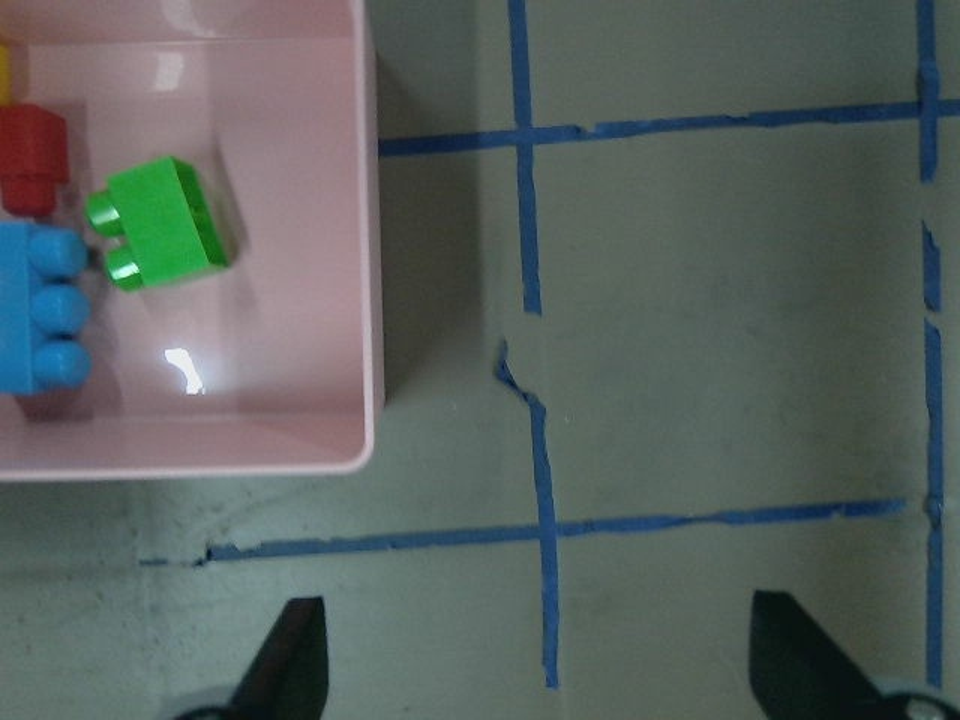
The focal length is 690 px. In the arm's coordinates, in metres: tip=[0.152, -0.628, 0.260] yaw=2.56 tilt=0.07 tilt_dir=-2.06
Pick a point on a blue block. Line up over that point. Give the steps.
Blue block: pixel (45, 311)
Where the gripper would land: (508, 448)
Error right in the image ≈ -0.255 m
Error up in the image ≈ 0.085 m
Image right, in the arm's axes = (cos(yaw), sin(yaw)) = (cos(2.56), sin(2.56)) = (-0.836, 0.549)
Image up, in the arm's axes = (-sin(yaw), cos(yaw)) = (-0.549, -0.836)
Move = error right · image right + error up · image up = -0.255 · (-0.836, 0.549) + 0.085 · (-0.549, -0.836) = (0.167, -0.211) m
Goal = tip + move = (0.152, -0.628) + (0.167, -0.211) = (0.319, -0.839) m
Length of the move = √(0.167² + (-0.211)²) = 0.269 m
Already lined up (within 0.02 m)? 0.269 ≥ 0.02, so no
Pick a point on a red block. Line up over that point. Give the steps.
Red block: pixel (35, 165)
Where the gripper would land: (508, 448)
Error right in the image ≈ -0.258 m
Error up in the image ≈ 0.165 m
Image right, in the arm's axes = (cos(yaw), sin(yaw)) = (cos(2.56), sin(2.56)) = (-0.836, 0.549)
Image up, in the arm's axes = (-sin(yaw), cos(yaw)) = (-0.549, -0.836)
Move = error right · image right + error up · image up = -0.258 · (-0.836, 0.549) + 0.165 · (-0.549, -0.836) = (0.125, -0.280) m
Goal = tip + move = (0.152, -0.628) + (0.125, -0.280) = (0.277, -0.908) m
Length of the move = √(0.125² + (-0.280)²) = 0.307 m
Already lined up (within 0.02 m)? 0.307 ≥ 0.02, so no
